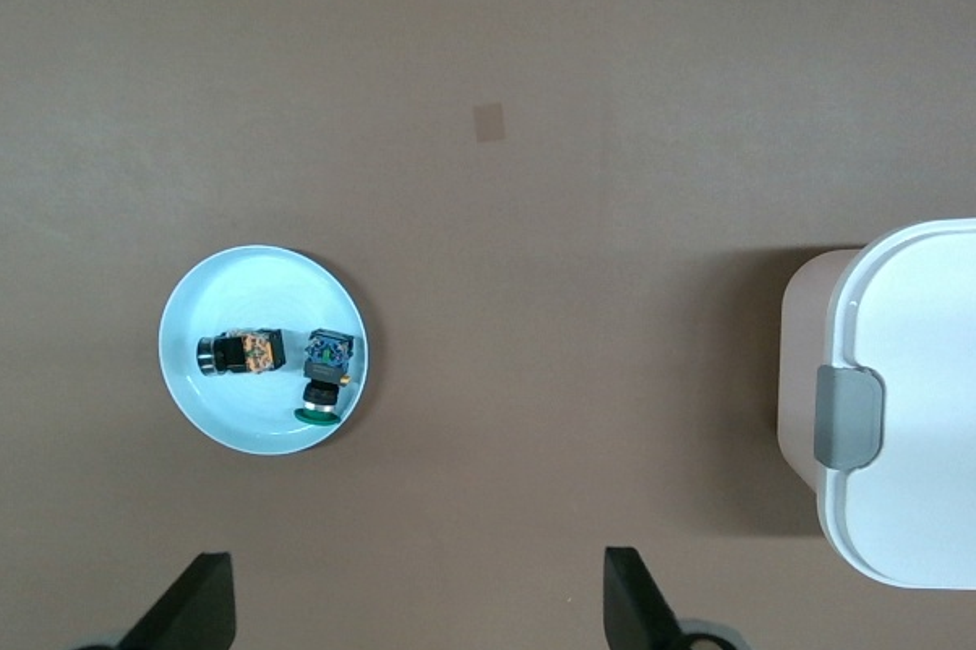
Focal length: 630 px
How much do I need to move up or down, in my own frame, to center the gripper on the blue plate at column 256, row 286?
up 62 mm
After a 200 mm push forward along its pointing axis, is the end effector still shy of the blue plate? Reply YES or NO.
YES
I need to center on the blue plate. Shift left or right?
left
